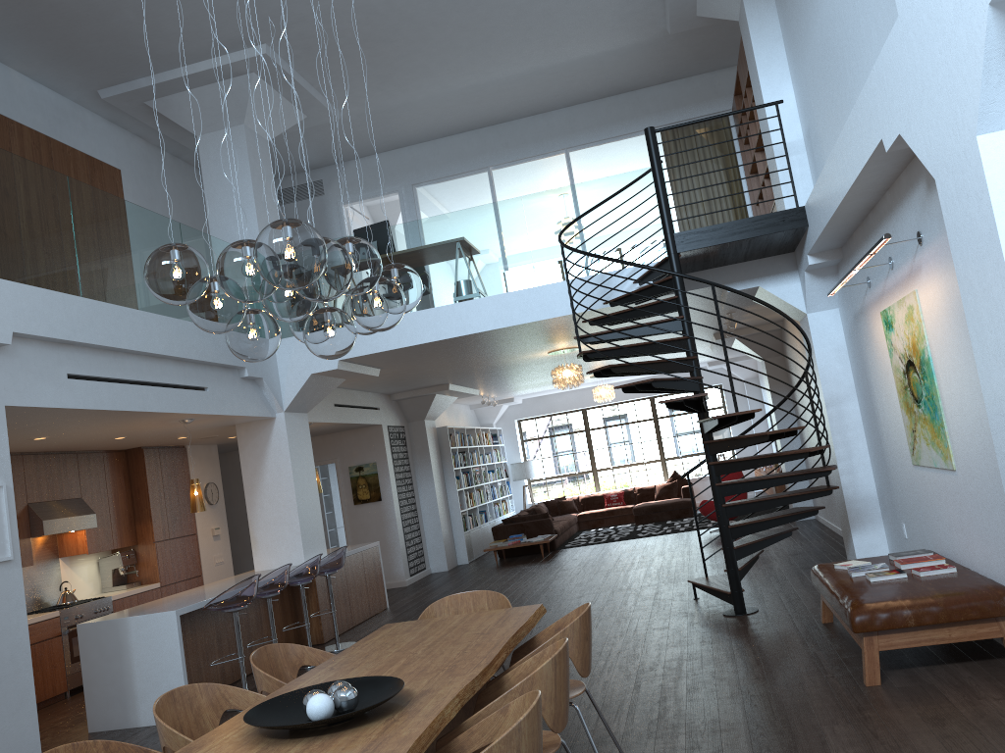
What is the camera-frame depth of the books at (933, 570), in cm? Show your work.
Edges: (910, 573), (956, 569)
True size across the line of sight ≈ 29.2 cm
Size in the image = √((956 - 910)² + (573 - 569)²) = 46 px
Focal length ≈ 870 px
Depth = focal length × true size / size in the image = 870 × 29.2 / 46 = 552.3 cm
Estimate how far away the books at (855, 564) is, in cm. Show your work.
Edges: (834, 568), (870, 561)
True size across the line of sight ≈ 26.2 cm
Size in the image = √((870 - 834)² + (568 - 561)²) = 37 px
Depth = focal length × true size / size in the image = 870 × 26.2 / 37 = 616.1 cm
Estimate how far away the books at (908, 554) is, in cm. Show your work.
Edges: (888, 558), (932, 550)
True size across the line of sight ≈ 31.4 cm
Size in the image = √((932 - 888)² + (558 - 550)²) = 45 px
Depth = focal length × true size / size in the image = 870 × 31.4 / 45 = 607.1 cm
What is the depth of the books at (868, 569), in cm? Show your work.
Edges: (849, 574), (887, 564)
True size across the line of sight ≈ 26.6 cm
Size in the image = √((887 - 849)² + (574 - 564)²) = 39 px
Depth = focal length × true size / size in the image = 870 × 26.6 / 39 = 593.4 cm
